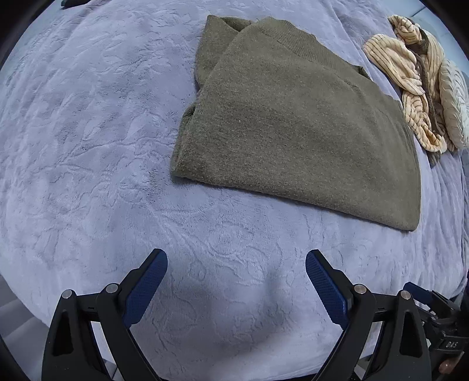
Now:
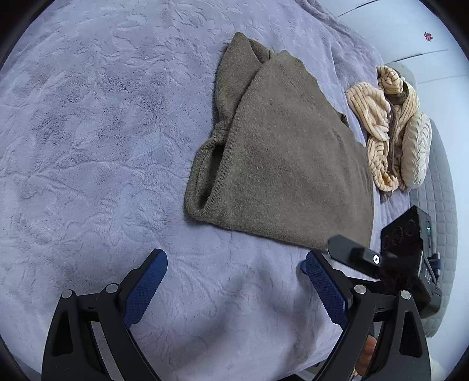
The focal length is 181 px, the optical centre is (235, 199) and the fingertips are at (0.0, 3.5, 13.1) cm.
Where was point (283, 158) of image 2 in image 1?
[271, 108]
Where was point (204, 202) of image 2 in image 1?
[178, 158]
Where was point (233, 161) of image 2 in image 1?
[203, 117]
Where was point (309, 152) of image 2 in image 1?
[311, 101]
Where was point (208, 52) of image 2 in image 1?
[186, 40]
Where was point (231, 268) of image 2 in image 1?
[220, 227]
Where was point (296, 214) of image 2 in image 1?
[302, 167]
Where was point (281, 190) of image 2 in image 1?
[277, 142]
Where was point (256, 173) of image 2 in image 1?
[239, 126]
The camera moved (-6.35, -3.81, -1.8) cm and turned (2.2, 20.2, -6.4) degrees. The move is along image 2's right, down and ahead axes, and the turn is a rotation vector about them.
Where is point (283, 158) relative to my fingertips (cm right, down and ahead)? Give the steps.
Same point in image 1: (271, 108)
Lens distortion: significant, but it mostly cancels in the depth
Without the rotation = (271, 108) rotated by (-2.2, -20.2, 6.4) degrees = (216, 119)
Parallax in x = 216 - 283 = -67 px
Pixels from centre = 216 - 235 = -19 px
Depth = (focal length * move right - pixels from centre * move ahead) / parallax = (181 * (-6.35) - (-19) * (-1.8)) / (-67) = (-1149.35 - 34.2) / (-67) = -1183.55 / (-67) = 17.7 cm
Right of the camera ~ 4.8 cm
Down from the camera ~ -4.2 cm
From the fingertips = (right, down, depth) - fingertips = (4.8, -4.2, 17.7) - (0.0, 3.5, 13.1) = (4.8, -7.7, 4.6) cm
Would closing now pinch that exact spot? no
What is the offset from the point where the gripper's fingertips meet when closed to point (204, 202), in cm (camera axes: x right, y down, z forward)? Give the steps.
Same point in image 1: (178, 158)
Lens distortion: small
Without the rotation = (178, 158) rotated by (-2.2, -20.2, 6.4) degrees = (103, 147)
Parallax in x = 103 - 204 = -101 px
Pixels from centre = 103 - 235 = -132 px
Depth = (focal length * move right - pixels from centre * move ahead) / parallax = (181 * (-6.35) - (-132) * (-1.8)) / (-101) = (-1149.35 - 237.6) / (-101) = -1386.95 / (-101) = 13.7 cm
Right of the camera = (x - centre x) * depth / focal length = (204 - 235) * 13.7 / 181 = -2.3 cm
Down from the camera = (y - centre y) * depth / focal length = (202 - 199) * 13.7 / 181 = 0.2 cm
From the fingertips = (right, down, depth) - fingertips = (-2.3, 0.2, 13.7) - (0.0, 3.5, 13.1) = (-2.3, -3.3, 0.6) cm
Would closing now pinch that exact spot? no
